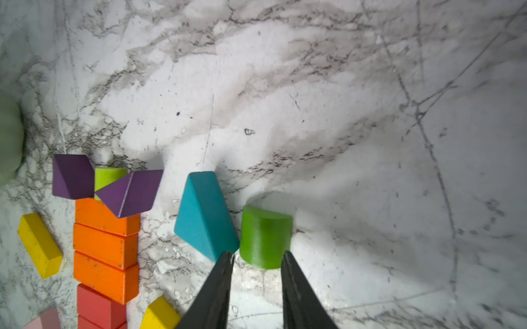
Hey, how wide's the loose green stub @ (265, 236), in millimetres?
33 mm.

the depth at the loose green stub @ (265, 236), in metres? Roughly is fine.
0.11 m.

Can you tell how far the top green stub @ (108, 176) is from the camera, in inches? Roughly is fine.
7 in.

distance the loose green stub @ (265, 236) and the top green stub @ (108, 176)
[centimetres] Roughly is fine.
17 cm.

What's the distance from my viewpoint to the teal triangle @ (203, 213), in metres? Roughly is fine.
0.12 m.

